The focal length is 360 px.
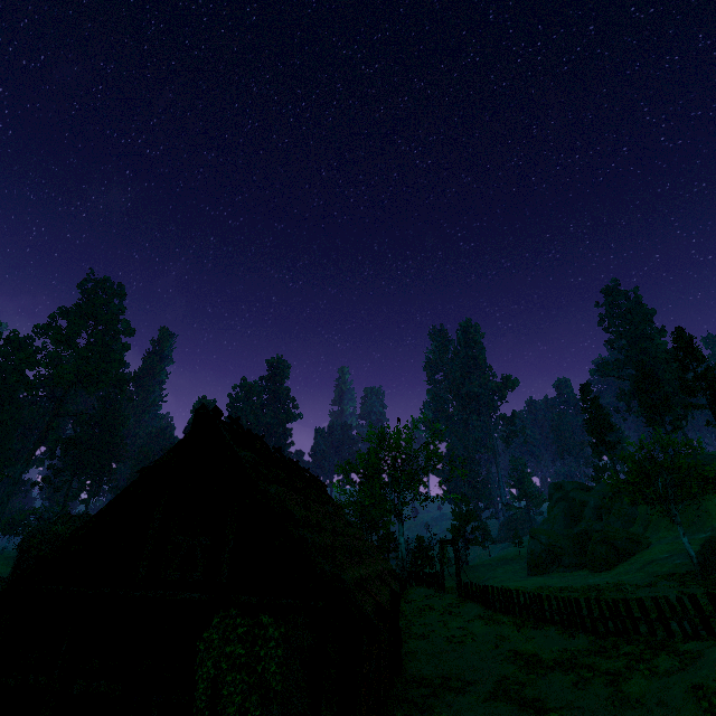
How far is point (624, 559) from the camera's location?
119ft

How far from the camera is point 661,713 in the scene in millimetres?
9812

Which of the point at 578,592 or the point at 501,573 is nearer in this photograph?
the point at 578,592

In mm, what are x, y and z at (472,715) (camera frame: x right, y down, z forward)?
(3719, 11591, 11609)

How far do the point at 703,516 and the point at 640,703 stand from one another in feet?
123

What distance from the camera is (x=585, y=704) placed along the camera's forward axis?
1163cm

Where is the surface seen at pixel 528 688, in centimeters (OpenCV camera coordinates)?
(636, 1232, 1334)

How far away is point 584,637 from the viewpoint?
15023 mm

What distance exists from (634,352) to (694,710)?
79.0 meters

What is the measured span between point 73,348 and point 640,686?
86.3m

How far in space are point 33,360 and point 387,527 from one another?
6952 centimetres

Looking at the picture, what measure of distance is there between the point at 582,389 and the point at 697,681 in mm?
61417

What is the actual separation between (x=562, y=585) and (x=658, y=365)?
192 ft

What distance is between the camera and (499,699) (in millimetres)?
12938

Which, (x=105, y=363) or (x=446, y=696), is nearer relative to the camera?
(x=446, y=696)

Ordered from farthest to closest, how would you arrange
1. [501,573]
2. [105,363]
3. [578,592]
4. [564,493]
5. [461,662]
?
[105,363] → [564,493] → [501,573] → [578,592] → [461,662]

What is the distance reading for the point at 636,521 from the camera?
4381cm

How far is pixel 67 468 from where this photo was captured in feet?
209

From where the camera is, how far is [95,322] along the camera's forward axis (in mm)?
76438

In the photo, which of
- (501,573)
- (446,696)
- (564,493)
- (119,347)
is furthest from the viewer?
(119,347)

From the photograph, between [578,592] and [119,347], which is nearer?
[578,592]

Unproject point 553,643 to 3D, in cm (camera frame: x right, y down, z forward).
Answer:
(834, 1221, 1530)

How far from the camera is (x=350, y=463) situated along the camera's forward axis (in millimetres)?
38719
